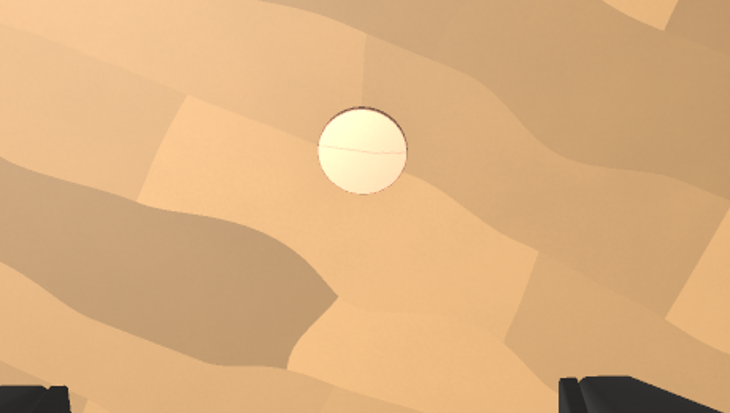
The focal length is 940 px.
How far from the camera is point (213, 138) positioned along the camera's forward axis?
20.5 cm

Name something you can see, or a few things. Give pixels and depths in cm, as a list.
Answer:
- coin (362, 150): 20.2 cm

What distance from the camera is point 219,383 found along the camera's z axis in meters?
0.23

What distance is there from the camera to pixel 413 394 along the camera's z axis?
225 millimetres

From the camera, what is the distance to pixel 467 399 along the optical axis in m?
0.22

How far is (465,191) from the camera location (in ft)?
0.68

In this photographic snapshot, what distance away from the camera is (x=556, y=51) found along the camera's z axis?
0.635 ft

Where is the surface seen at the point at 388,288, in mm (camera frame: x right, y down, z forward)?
(5, 18, 215)

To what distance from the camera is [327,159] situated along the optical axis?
20.3 cm

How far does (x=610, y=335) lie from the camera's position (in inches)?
8.51
